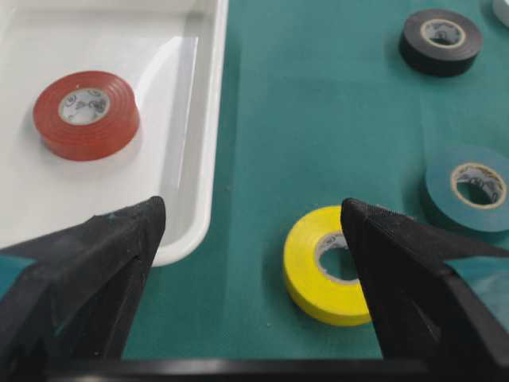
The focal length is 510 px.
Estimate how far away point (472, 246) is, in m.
0.113
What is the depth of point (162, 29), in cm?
45.2
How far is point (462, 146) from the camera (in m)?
0.361
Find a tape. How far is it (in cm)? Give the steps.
Position in the image: (332, 300)
Endpoints: (304, 215), (334, 325)
Size in pixels = sqrt((334 - 304)^2 + (325 - 215)^2) = 114 px
Actual size: about 7.0 cm
Distance from the camera = focal length * actual size / size in pixels = 510 * 7.0 / 114 = 31.3 cm
